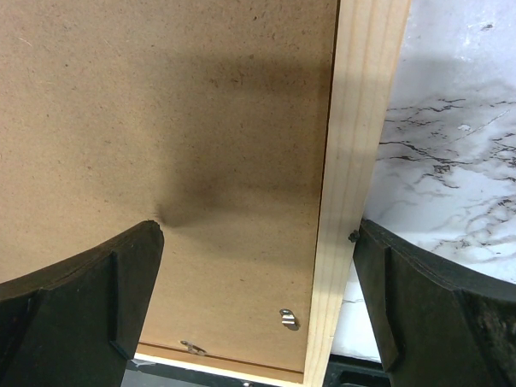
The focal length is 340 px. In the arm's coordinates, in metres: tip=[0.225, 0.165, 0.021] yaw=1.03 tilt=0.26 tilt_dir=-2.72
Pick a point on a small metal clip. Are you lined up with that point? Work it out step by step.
Small metal clip: pixel (290, 322)
Going straight down, the gripper lands at: (258, 221)
Gap right in the picture ≈ 0.018 m
Gap up in the picture ≈ -0.086 m
Picture right, in the arm's axes = (cos(yaw), sin(yaw)) = (cos(1.03), sin(1.03)) = (0.515, 0.857)
Picture up, in the arm's axes = (-sin(yaw), cos(yaw)) = (-0.857, 0.515)
Move = gap right × picture right + gap up × picture up = 0.018 × (0.515, 0.857) + (-0.086) × (-0.857, 0.515) = (0.083, -0.029) m
Goal = tip + move = (0.225, 0.165) + (0.083, -0.029) = (0.308, 0.136) m
Length of the move = √(0.083² + (-0.029)²) = 0.088 m
Lined up (within 0.02 m)? 0.088 ≥ 0.02, so no
